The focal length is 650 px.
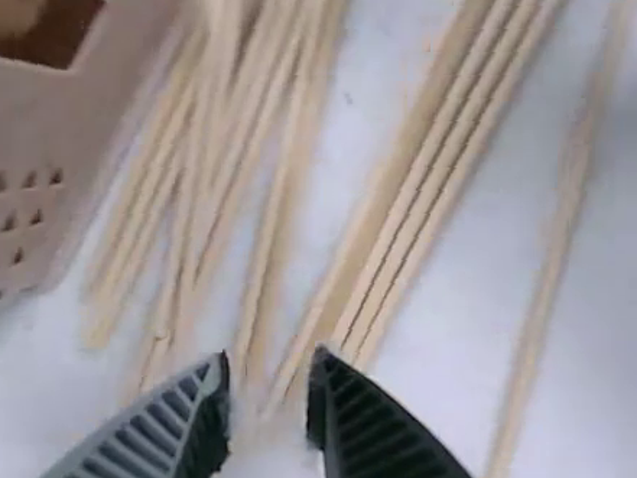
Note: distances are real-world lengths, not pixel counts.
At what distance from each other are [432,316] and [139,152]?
12.2 centimetres

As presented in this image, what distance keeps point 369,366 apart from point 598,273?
82mm

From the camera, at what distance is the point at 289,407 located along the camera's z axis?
24.3cm

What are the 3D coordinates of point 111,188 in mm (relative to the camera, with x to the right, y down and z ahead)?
(-79, -19, 244)

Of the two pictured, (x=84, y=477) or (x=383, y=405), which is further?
(x=383, y=405)

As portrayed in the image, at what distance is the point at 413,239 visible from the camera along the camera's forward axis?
0.747 ft

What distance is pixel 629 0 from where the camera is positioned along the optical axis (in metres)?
0.210

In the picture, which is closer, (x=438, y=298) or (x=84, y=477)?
(x=84, y=477)

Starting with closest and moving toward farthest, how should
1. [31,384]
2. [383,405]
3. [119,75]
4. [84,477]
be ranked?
[84,477] → [383,405] → [119,75] → [31,384]

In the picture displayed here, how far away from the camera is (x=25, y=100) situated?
0.172m

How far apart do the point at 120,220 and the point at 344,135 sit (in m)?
0.090

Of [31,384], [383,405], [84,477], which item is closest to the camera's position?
[84,477]

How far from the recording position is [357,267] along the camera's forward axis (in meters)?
0.231

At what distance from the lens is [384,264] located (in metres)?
0.229

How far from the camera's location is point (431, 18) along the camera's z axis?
21.9 cm

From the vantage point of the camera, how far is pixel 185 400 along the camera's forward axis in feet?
0.367

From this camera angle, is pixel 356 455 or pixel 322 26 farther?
pixel 322 26

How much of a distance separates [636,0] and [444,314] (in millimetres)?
113

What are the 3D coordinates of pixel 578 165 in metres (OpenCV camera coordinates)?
(0.083, -0.023, 0.217)

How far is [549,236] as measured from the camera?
0.220 meters

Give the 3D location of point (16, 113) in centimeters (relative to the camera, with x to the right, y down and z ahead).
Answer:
(-8.1, -3.4, 17.2)

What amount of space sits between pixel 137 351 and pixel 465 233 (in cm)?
13.1
